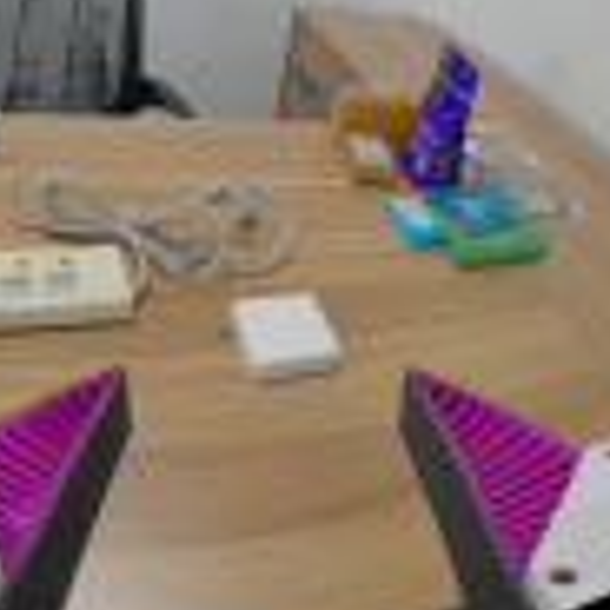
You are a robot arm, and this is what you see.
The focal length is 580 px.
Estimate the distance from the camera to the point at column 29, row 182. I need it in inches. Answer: roughly 25.1in
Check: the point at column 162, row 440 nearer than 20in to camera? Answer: yes
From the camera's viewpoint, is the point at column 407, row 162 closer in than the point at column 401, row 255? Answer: no
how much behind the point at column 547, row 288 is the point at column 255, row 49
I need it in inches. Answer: roughly 46.7in
